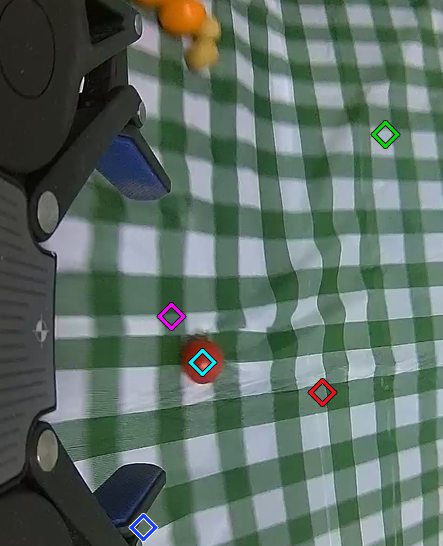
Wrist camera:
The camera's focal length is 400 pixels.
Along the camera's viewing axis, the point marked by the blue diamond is 9.2 inches out.
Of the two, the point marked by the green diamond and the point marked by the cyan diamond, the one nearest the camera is the point marked by the cyan diamond.
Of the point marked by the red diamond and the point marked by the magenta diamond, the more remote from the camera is the point marked by the red diamond.
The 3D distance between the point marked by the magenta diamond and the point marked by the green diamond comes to 12.4 inches.
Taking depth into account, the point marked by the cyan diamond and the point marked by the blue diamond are 5.0 inches apart.
